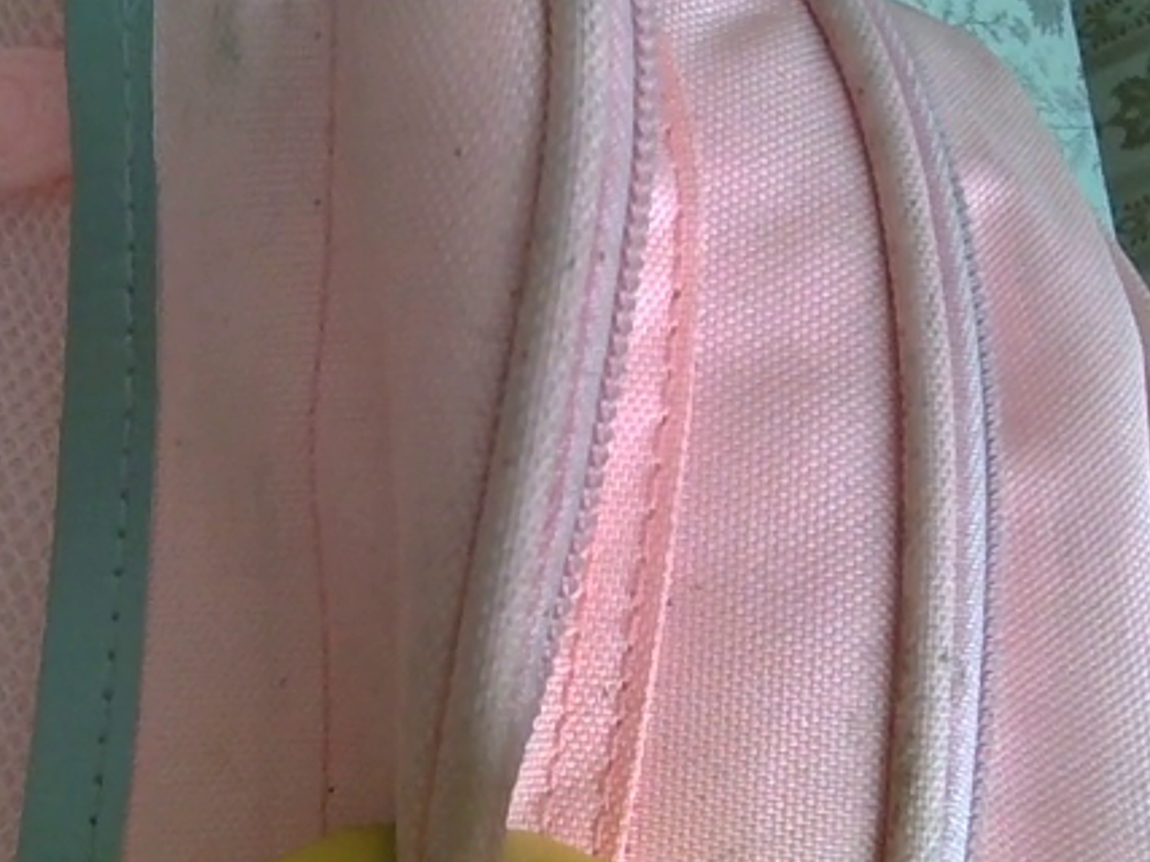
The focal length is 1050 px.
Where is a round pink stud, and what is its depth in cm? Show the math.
Location: (12, 117)
Opposite edges: (8, 50), (16, 195)
Size in pixels = √((16 - 8)² + (195 - 50)²) = 145 px
True size ≈ 1.4 cm
Distance from the camera = focal length · true size / size in pixels = 1050 · 1.4 / 145 = 10.1 cm
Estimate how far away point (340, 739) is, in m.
0.093
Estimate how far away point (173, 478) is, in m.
0.099
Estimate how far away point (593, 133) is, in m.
0.075
